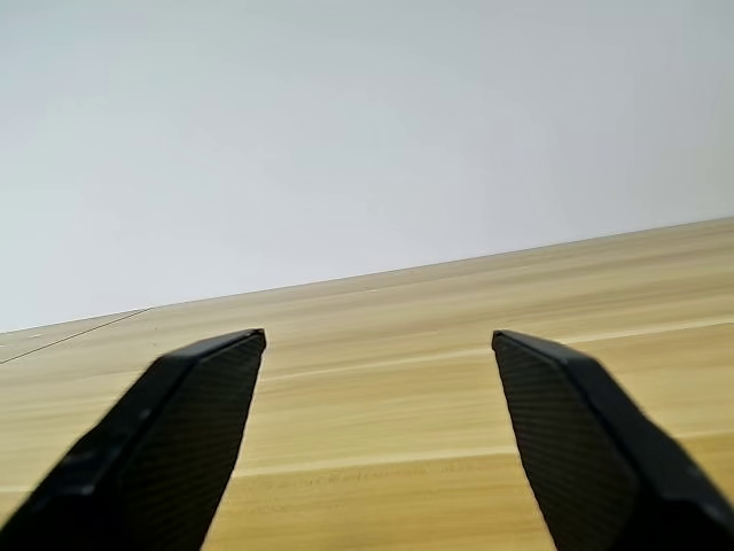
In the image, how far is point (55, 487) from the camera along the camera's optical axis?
0.150ft

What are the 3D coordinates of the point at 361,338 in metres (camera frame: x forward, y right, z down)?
(0.379, -0.011, 0.045)

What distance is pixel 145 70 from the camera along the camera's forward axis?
542 millimetres

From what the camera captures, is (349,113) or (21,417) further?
(349,113)

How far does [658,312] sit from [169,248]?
0.707 metres

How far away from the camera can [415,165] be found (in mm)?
567

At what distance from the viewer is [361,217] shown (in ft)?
1.950

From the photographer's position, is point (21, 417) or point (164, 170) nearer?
point (21, 417)

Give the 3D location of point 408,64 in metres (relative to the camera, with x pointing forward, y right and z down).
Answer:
(0.517, 0.055, -0.346)

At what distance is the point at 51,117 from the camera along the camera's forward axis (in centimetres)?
56.4

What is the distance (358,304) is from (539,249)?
0.336m

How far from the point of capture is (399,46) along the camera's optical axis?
511mm

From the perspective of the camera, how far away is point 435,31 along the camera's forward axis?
503mm

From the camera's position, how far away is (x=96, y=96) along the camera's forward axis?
0.554 metres

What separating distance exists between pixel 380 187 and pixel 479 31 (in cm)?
25.8

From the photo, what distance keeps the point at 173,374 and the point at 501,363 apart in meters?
0.080

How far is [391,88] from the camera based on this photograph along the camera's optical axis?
528mm

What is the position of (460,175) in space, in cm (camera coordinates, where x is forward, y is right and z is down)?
(56.9, 14.5, -20.0)

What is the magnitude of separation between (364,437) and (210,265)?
53.0cm

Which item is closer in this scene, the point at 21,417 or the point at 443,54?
the point at 21,417

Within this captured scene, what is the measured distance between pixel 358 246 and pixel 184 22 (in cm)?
42.4
